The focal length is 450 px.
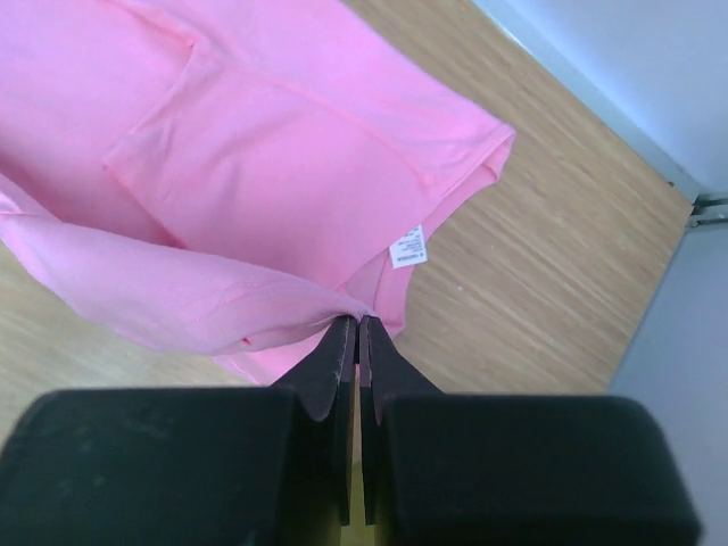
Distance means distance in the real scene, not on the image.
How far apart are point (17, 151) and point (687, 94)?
531 millimetres

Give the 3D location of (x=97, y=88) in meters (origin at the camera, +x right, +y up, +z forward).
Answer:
(-0.181, 0.125, 0.298)

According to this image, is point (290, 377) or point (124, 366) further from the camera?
point (124, 366)

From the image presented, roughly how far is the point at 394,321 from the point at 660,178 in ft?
1.031

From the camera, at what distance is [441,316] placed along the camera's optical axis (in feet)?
1.222

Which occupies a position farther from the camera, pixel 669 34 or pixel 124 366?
pixel 669 34

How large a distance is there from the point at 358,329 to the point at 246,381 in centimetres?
22.3

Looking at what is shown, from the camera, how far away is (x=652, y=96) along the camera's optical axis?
1.361 ft

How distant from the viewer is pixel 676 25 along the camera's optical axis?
346 mm

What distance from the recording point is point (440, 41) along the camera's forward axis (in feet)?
1.216

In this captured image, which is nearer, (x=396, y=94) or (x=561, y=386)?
(x=396, y=94)

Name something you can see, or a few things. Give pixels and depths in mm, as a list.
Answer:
- pink shirt (263, 148): 329 mm
- white label (410, 246): 360 mm

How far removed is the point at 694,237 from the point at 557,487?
0.581 meters

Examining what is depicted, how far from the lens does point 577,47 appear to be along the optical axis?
1.348ft

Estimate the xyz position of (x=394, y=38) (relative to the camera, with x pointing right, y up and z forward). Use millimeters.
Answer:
(23, 190, 360)

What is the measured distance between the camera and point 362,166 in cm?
35.0

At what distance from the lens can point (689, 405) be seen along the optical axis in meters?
0.399

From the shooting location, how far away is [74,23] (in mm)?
293
